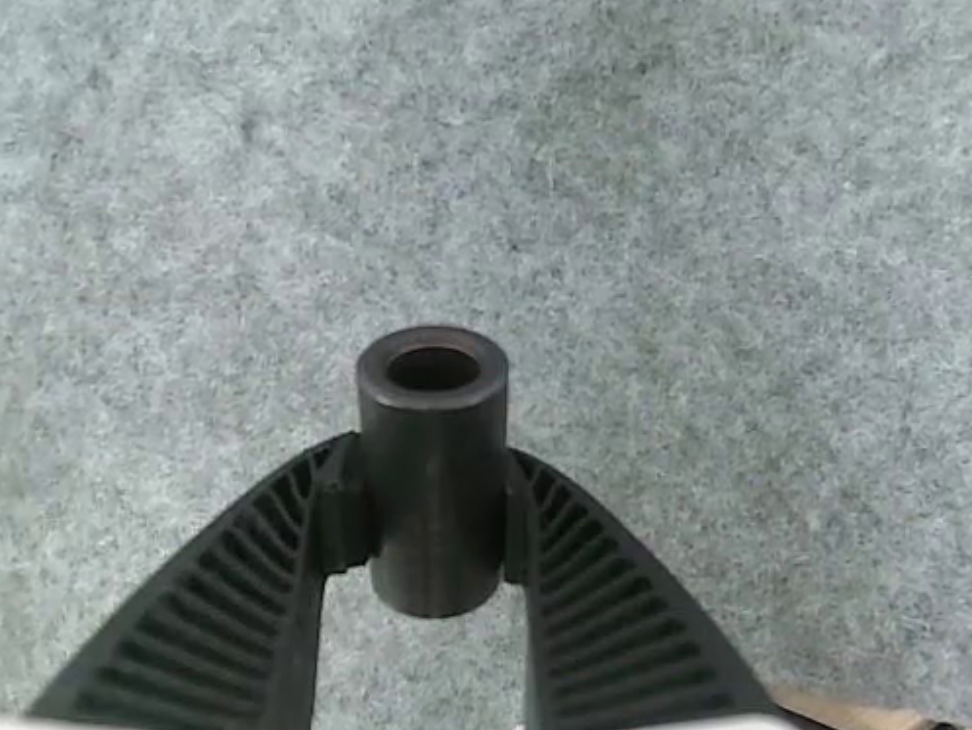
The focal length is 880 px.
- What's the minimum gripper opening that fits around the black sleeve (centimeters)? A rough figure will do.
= 2
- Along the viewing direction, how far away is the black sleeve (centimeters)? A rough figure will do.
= 11
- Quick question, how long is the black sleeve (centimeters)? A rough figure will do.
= 4
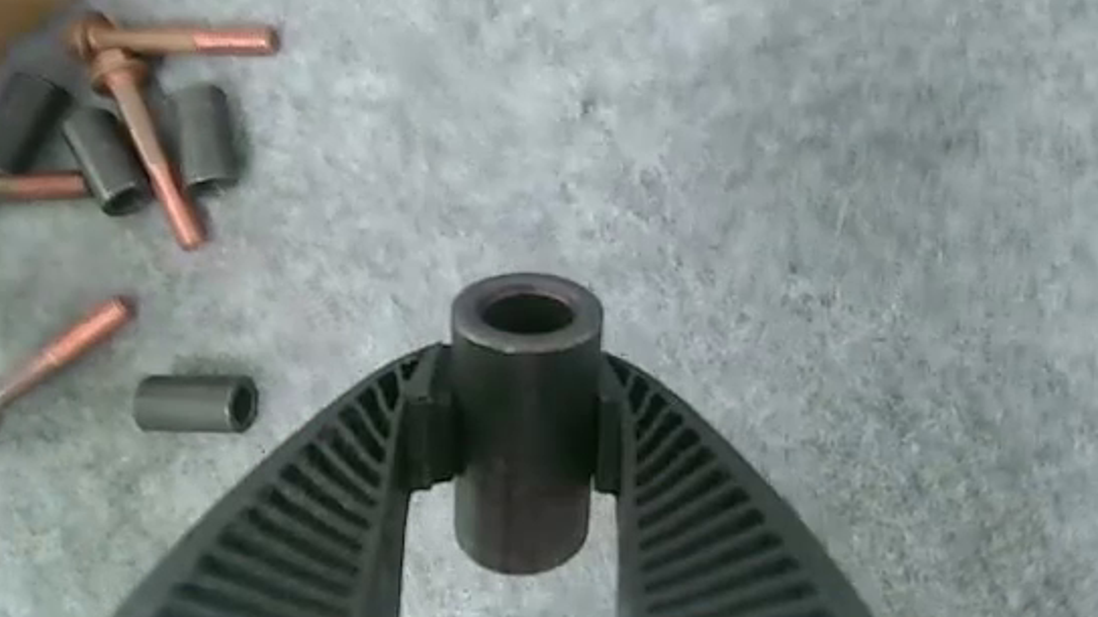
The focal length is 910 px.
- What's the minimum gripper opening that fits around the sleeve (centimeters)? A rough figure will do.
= 2
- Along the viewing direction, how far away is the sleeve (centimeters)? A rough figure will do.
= 12
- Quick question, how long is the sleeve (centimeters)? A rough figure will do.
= 4
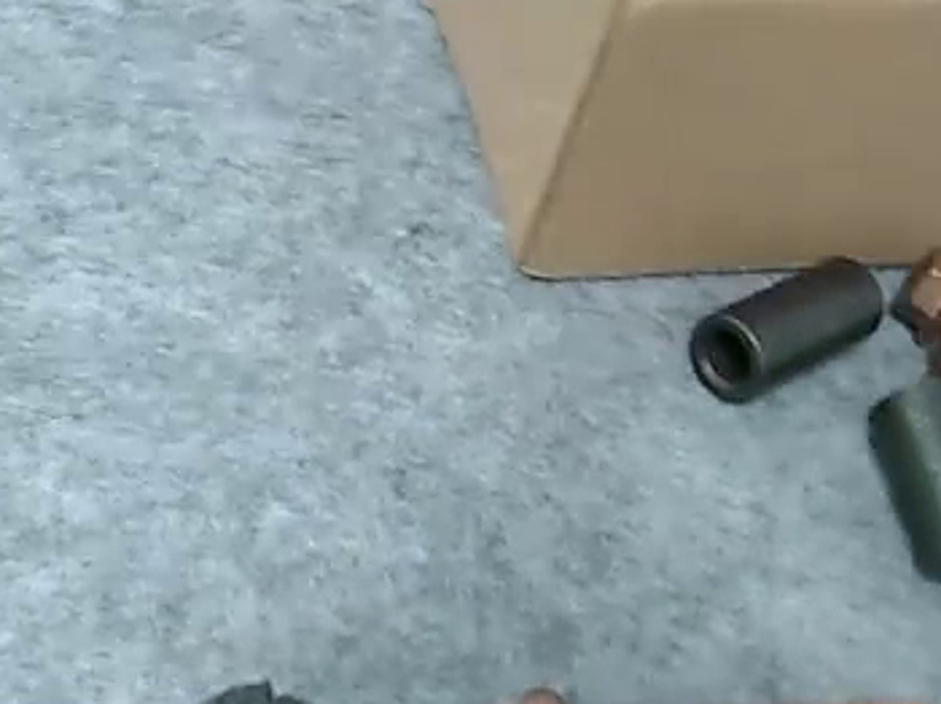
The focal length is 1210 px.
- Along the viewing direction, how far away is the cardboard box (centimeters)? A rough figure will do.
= 22
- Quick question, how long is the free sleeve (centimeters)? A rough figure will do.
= 4
